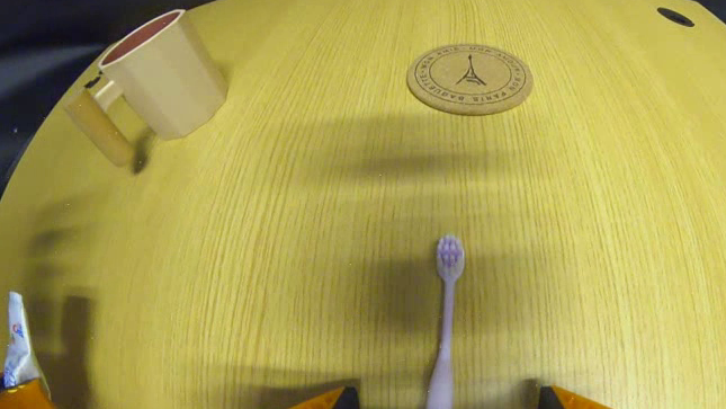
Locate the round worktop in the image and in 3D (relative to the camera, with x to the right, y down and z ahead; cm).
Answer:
[669, 254], at (16.6, 2.7, 14.4)

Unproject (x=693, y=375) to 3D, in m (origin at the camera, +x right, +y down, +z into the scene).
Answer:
(0.165, 0.097, 0.105)

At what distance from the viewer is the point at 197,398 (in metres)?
0.158

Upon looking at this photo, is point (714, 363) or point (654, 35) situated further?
point (654, 35)

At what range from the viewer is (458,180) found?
0.641 ft

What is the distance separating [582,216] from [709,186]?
11.3 cm

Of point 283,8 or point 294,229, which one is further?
point 283,8

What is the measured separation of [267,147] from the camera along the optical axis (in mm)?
240

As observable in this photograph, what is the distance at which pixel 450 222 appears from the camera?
18.3 cm

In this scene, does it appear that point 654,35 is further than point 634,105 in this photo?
Yes

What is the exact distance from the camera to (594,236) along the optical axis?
6.33 inches

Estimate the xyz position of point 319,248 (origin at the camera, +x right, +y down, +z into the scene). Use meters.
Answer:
(-0.024, 0.026, 0.190)

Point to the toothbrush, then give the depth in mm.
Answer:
(438, 389), 135 mm

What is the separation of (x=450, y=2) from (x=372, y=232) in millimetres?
300

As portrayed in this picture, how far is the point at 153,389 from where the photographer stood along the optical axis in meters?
0.165

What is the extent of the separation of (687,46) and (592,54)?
0.167m

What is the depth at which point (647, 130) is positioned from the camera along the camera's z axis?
190mm

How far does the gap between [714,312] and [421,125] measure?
221mm

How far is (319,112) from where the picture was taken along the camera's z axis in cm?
24.8
